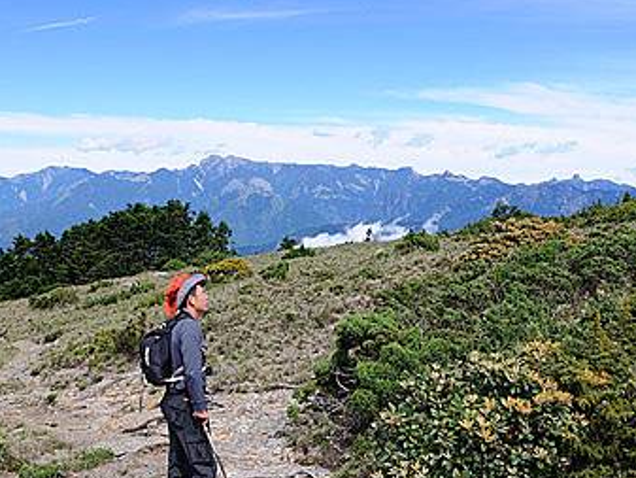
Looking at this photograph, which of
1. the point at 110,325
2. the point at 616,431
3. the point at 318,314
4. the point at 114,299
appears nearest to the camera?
the point at 616,431

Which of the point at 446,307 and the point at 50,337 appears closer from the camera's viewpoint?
the point at 446,307

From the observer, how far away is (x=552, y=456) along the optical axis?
7.26 metres

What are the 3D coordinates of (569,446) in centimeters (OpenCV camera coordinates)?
(239, 199, 741)

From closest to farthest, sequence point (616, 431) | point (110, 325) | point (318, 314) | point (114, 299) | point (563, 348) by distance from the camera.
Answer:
point (616, 431) < point (563, 348) < point (318, 314) < point (110, 325) < point (114, 299)

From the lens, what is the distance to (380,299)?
55.0 feet

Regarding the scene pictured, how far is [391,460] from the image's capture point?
25.5ft

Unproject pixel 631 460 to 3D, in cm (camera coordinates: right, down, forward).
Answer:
(286, 203, 714)

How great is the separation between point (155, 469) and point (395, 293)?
7589 mm

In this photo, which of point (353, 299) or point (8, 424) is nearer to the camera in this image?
point (8, 424)

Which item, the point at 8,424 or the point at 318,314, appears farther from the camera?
the point at 318,314

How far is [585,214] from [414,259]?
238 inches

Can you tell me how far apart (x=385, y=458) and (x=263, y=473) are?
7.36 feet

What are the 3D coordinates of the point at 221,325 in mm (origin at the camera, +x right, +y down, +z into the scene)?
(-2381, 2148, 18623)

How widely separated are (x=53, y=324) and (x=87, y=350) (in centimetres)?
900

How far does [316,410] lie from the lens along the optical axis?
1099 centimetres

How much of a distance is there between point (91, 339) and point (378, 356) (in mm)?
11926

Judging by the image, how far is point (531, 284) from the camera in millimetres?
14426

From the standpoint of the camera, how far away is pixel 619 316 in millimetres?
10406

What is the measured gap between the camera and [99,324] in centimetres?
2383

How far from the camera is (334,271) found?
79.2ft

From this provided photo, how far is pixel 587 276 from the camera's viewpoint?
14343 mm

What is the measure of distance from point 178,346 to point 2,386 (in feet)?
41.0
